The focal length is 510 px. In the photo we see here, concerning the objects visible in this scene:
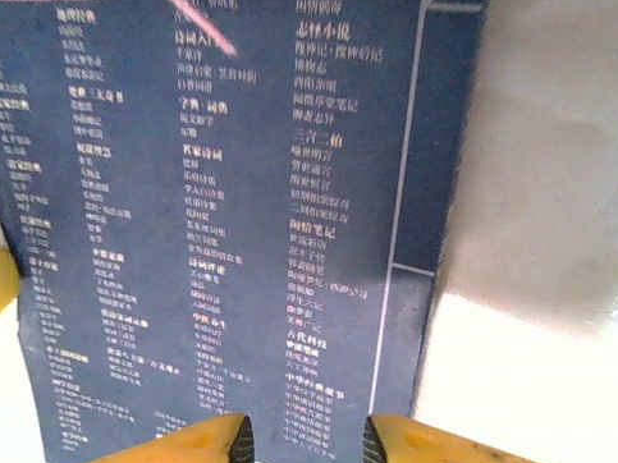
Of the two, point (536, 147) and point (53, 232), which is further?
point (53, 232)

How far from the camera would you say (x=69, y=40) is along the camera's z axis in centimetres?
12.2

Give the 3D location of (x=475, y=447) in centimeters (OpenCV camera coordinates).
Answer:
(2.5, 3.2, 7.4)

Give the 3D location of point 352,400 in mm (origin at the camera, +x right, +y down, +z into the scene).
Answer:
(11, 44, 129)

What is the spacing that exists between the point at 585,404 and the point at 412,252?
0.164 ft

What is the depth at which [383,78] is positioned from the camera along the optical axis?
0.317 feet

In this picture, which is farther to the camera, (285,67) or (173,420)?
(173,420)

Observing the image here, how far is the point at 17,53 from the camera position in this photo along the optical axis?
0.129 m

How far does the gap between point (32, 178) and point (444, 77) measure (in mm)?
117

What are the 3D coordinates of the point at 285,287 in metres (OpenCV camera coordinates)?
(-0.006, 0.014, 0.124)

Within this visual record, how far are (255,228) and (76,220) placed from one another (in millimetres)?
58

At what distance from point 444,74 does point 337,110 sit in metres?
0.022

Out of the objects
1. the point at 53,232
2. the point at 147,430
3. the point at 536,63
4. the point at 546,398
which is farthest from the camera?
the point at 147,430

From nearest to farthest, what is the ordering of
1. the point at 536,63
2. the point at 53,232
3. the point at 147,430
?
the point at 536,63 < the point at 53,232 < the point at 147,430

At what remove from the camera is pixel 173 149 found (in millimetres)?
122

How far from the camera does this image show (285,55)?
0.334 ft

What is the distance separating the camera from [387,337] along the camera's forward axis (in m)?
0.118

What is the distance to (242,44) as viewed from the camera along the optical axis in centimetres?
10.4

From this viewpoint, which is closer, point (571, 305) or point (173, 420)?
point (571, 305)

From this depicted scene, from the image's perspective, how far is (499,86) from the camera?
92mm

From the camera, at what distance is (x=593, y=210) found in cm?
9.3

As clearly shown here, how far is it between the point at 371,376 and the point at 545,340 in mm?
41

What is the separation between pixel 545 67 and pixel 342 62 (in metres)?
0.037
